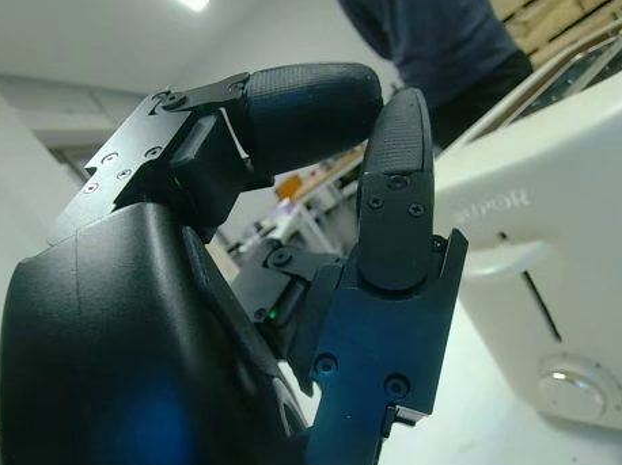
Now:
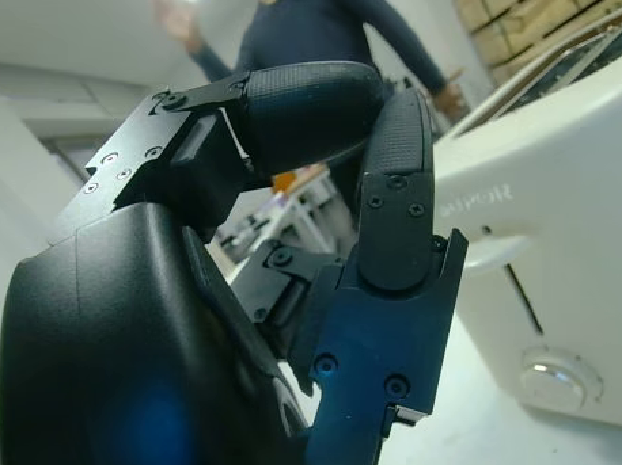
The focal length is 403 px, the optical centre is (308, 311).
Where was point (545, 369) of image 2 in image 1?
[564, 377]
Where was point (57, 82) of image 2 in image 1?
[66, 92]
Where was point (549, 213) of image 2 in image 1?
[568, 219]
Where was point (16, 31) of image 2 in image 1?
[26, 43]
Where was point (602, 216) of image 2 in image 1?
out of view
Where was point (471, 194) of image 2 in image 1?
[487, 200]
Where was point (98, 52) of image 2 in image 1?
[106, 62]
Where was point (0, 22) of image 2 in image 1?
[10, 34]
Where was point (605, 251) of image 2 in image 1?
out of view
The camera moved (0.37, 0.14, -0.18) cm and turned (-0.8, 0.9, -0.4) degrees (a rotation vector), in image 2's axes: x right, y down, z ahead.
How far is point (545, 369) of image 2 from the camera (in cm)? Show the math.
Same point in image 1: (564, 377)
Lens distortion: small
With the camera's turn undone = (564, 377) rotated by (0.8, -0.9, 0.4) degrees = (554, 372)
Disparity in x = 554 − 545 = 9 px, too small to triangulate
Depth by eye ≈ 20.3 cm
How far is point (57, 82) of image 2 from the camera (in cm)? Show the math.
Same point in image 1: (66, 92)
Lens distortion: small
With the camera's turn undone = (66, 92) rotated by (0.8, -0.9, 0.4) degrees = (57, 81)
Disparity in y = 81 − 82 = -1 px, too small to triangulate
Depth by eye ≈ 244.2 cm
